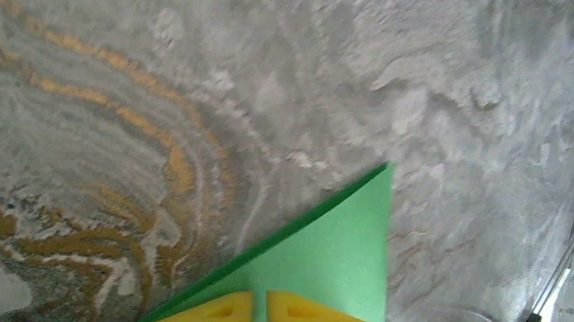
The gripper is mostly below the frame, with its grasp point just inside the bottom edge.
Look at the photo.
Input: Determine whether the green paper at (325, 257) is positioned to the right of the gripper in the frame. Return a boolean.
Output: True
Input: What's the along-axis gap between the gripper tips and the green paper at (325, 257)? Round it. Spell it out.
Output: One inch.
